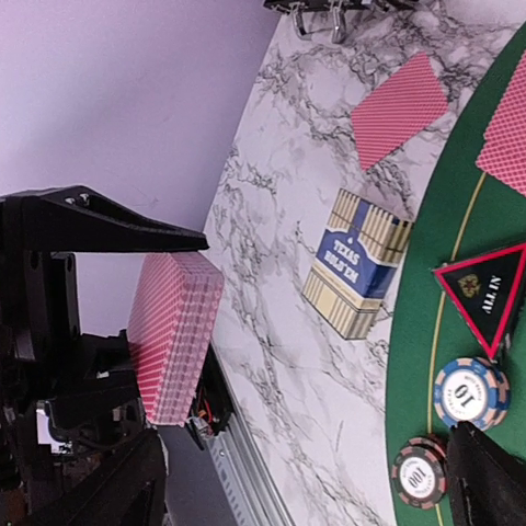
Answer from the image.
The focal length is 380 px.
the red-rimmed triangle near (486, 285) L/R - right
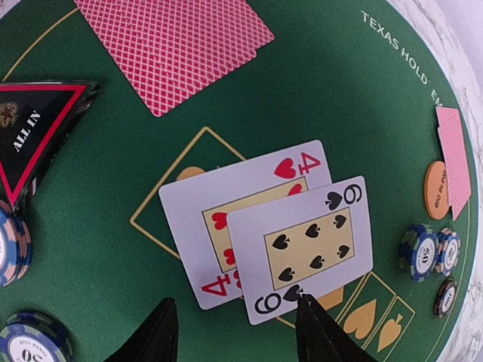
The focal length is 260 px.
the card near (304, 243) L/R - right
